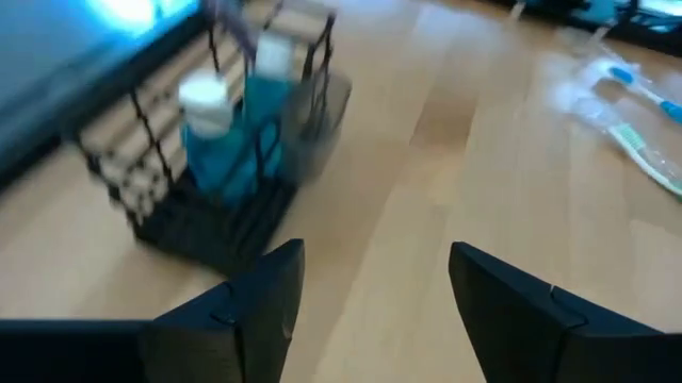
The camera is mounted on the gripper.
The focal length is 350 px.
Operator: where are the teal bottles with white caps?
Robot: they're in the black wire basket.
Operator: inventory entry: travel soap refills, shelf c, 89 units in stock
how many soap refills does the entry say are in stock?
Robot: 89 units
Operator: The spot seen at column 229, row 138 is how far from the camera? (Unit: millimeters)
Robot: 185 mm.
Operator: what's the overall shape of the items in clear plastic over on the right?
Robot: long and thin
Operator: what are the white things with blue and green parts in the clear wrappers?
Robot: toothbrushes
